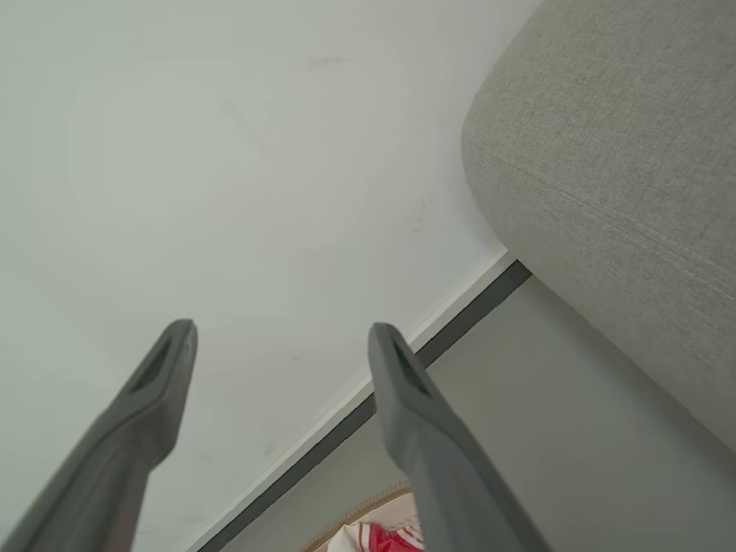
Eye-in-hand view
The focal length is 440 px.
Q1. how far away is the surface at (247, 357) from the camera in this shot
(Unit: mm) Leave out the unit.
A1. 672

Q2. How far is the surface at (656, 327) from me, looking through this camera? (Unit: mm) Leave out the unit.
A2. 254

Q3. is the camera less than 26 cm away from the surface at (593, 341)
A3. No

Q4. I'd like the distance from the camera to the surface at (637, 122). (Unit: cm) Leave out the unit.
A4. 26.1

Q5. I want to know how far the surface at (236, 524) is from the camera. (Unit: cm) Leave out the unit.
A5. 85.5

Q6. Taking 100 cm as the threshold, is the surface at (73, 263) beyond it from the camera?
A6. No

